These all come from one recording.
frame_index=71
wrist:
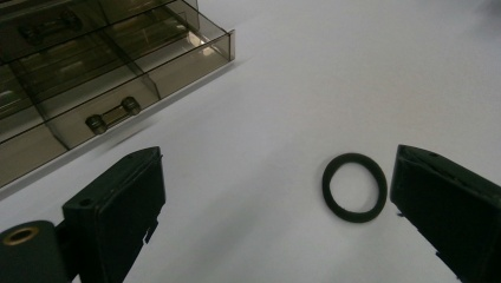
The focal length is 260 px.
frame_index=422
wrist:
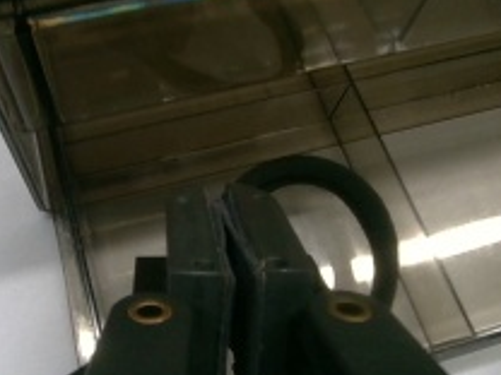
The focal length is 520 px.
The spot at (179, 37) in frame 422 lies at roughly 8.7 cm from the camera.
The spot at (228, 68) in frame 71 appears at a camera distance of 23.5 cm.
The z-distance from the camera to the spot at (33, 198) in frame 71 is 15.7 cm.
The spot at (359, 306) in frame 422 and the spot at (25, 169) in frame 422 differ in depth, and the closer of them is the spot at (359, 306) in frame 422.
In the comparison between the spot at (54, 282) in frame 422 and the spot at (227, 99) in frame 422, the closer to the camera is the spot at (54, 282) in frame 422.
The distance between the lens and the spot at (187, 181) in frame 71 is 17.1 cm.
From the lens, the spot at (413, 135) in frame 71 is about 20.6 cm away.
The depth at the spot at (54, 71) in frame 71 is 20.2 cm.
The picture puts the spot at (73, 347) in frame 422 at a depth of 11.6 cm.
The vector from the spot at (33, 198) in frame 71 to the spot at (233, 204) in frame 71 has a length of 12.4 cm.
